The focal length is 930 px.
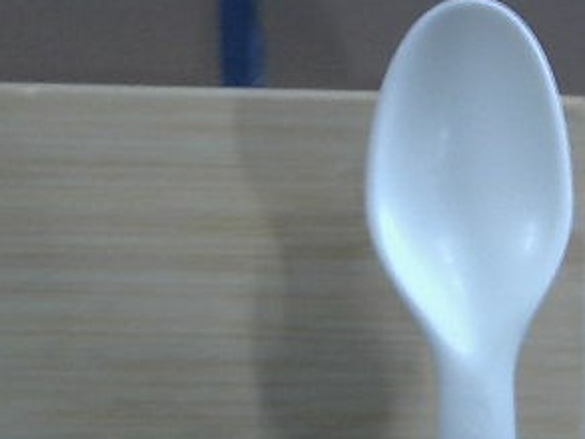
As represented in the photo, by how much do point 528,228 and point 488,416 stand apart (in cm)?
3.3

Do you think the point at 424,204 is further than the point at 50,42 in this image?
No

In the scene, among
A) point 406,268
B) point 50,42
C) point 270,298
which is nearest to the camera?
point 406,268

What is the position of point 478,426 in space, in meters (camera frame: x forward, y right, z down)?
(0.147, 0.029, 0.033)

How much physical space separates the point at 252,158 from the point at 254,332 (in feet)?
0.121

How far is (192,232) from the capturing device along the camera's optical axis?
203 millimetres

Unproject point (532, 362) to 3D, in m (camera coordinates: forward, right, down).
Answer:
(0.193, 0.050, 0.030)

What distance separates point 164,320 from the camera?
0.203 meters

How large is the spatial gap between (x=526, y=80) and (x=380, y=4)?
0.057 meters

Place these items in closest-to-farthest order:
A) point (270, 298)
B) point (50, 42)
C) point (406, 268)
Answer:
1. point (406, 268)
2. point (270, 298)
3. point (50, 42)

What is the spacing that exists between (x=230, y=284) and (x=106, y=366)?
31mm

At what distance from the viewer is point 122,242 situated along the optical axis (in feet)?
0.671

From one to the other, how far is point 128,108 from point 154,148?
1.0cm

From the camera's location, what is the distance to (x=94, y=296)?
0.205 metres

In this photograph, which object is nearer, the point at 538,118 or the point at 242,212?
the point at 538,118

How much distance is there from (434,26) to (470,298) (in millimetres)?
52

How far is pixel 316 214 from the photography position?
0.655 feet

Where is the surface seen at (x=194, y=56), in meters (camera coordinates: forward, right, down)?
(0.218, -0.023, -0.038)

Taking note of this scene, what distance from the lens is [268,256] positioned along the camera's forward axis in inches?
7.90

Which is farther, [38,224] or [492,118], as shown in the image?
[38,224]

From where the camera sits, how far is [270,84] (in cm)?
21.6

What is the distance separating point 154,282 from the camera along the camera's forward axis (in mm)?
204

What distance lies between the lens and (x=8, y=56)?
0.222 metres
